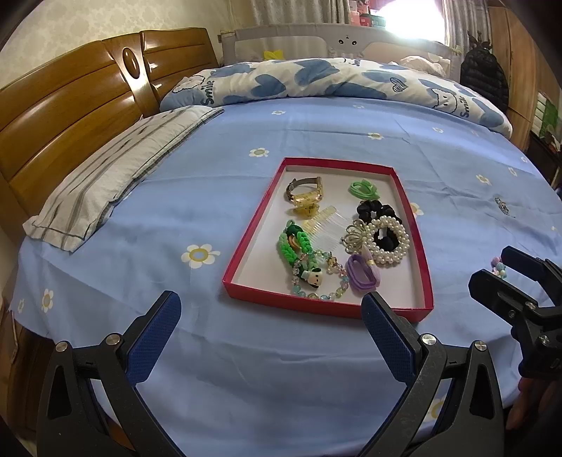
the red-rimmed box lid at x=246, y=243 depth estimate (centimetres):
25.6
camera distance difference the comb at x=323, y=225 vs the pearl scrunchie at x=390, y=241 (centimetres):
5.1
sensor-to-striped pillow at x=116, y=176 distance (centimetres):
41.2
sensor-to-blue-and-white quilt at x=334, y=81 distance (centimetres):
74.6
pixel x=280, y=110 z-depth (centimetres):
69.9
